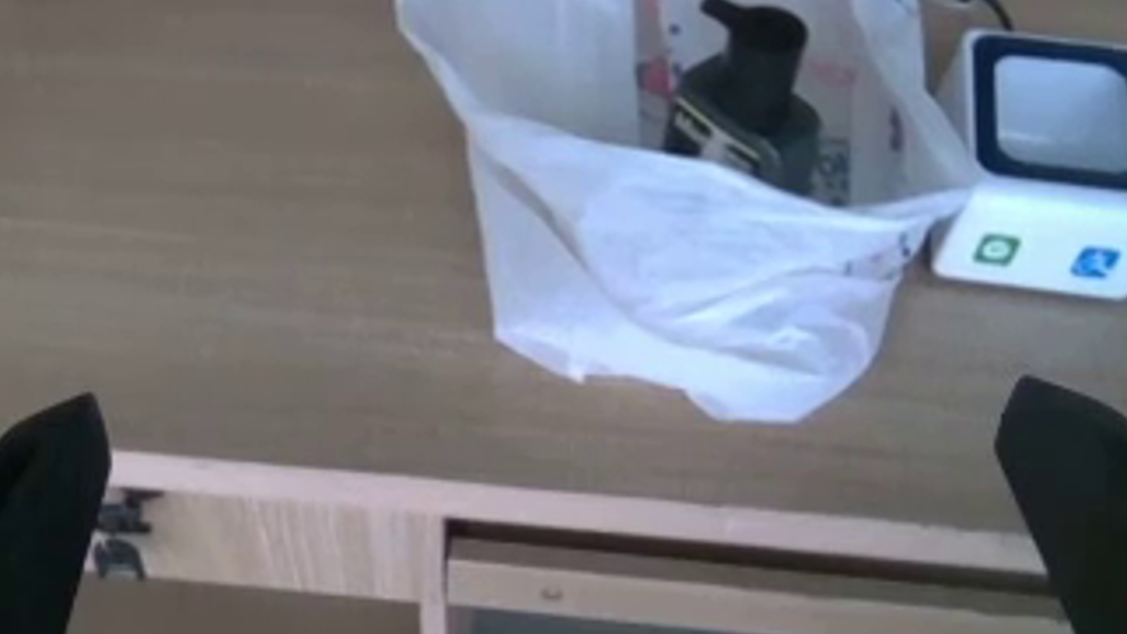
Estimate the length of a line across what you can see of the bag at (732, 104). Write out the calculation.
True size ≈ 21.4 cm
Endpoints: (473, 179), (920, 51)
Apparent size = sqrt((920 - 473)^2 + (179 - 51)^2) = 465 px
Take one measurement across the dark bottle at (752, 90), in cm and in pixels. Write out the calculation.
True size ≈ 5.0 cm
Endpoints: (689, 72), (810, 107)
Apparent size = sqrt((810 - 689)^2 + (107 - 72)^2) = 126 px
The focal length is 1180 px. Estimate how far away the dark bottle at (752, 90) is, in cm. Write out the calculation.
Distance from the camera = focal length * true size / apparent size = 1180 * 5.0 / 126 = 46.8 cm
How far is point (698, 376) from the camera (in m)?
0.46
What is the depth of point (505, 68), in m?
0.56
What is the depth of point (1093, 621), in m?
0.11
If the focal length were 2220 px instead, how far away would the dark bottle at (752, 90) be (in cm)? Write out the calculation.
Distance from the camera = focal length * true size / apparent size = 2220 * 5.0 / 126 = 88.1 cm
